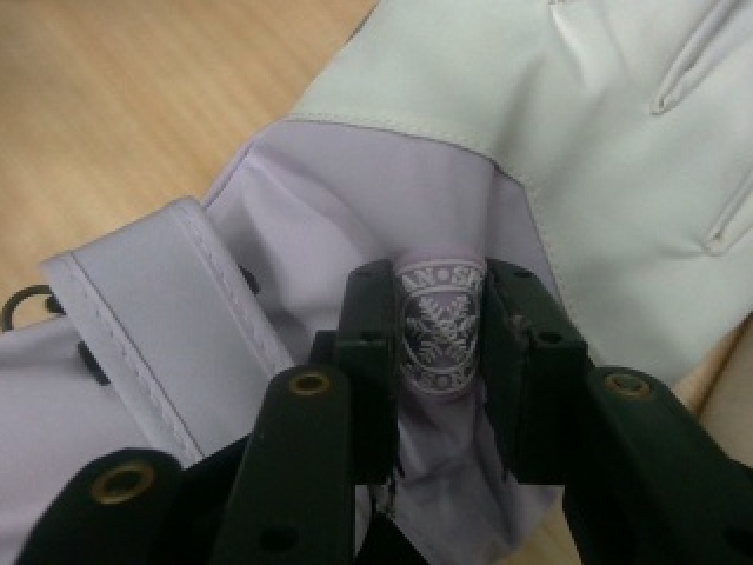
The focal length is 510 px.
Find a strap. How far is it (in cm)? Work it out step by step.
Pixel: (154, 295)
Edges: (107, 371), (246, 287)
Size in pixels = sqrt((246 - 107)^2 + (371 - 287)^2) = 162 px
Actual size: about 2.9 cm
Distance from the camera = focal length * actual size / size in pixels = 510 * 2.9 / 162 = 9.1 cm
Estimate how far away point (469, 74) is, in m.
0.12
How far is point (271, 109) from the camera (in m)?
0.17
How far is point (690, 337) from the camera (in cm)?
14.0
